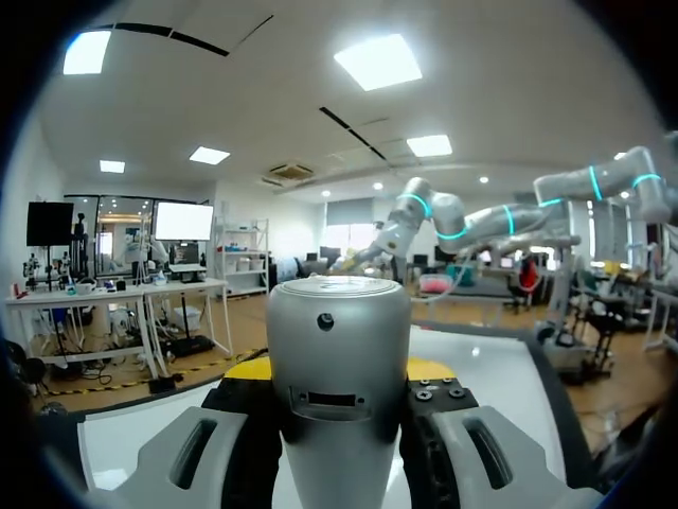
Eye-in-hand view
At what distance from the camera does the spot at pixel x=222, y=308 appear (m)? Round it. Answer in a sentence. The estimated depth of the spot at pixel x=222, y=308 from the camera is 3.5 meters.
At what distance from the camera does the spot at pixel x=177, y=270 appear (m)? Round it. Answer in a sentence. The estimated depth of the spot at pixel x=177, y=270 from the camera is 1.6 meters.
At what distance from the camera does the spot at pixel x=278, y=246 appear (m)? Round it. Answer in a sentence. The estimated depth of the spot at pixel x=278, y=246 from the camera is 5.5 meters.
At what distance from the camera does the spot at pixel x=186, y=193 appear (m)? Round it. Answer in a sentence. The estimated depth of the spot at pixel x=186, y=193 from the camera is 4.4 meters.
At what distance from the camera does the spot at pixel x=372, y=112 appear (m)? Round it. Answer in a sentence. The estimated depth of the spot at pixel x=372, y=112 from the camera is 2.2 meters.
